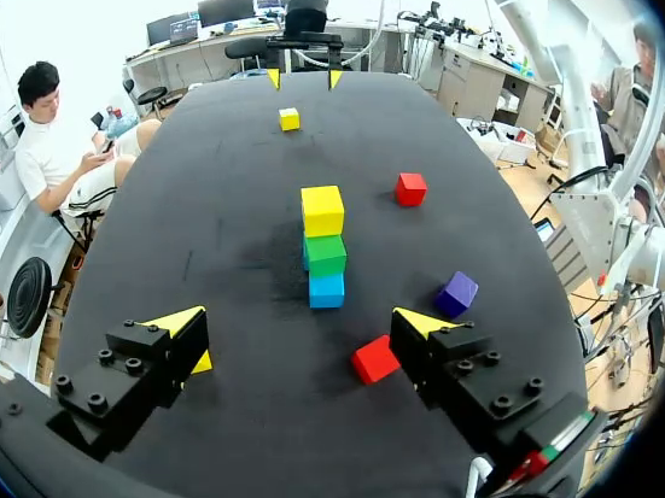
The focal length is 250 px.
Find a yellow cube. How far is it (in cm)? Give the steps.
Position in the image: (322, 208)
Opposite edges: (321, 187), (325, 235)
Size in the image = √((325 - 321)² + (235 - 187)²) = 48 px
True size ≈ 3.9 cm
Distance from the camera = focal length · true size / size in the image = 250 · 3.9 / 48 = 20.3 cm
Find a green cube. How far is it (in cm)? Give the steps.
Position in the image: (327, 255)
Opposite edges: (306, 258), (345, 254)
Size in the image = √((345 - 306)² + (258 - 254)²) = 39 px
True size ≈ 3.1 cm
Distance from the camera = focal length · true size / size in the image = 250 · 3.1 / 39 = 19.9 cm
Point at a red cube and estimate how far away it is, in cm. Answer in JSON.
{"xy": [410, 188], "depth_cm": 28.8}
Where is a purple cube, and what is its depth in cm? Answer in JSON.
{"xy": [453, 300], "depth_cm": 19.7}
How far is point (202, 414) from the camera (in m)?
0.16
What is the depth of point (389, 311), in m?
0.22
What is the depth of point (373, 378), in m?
0.16
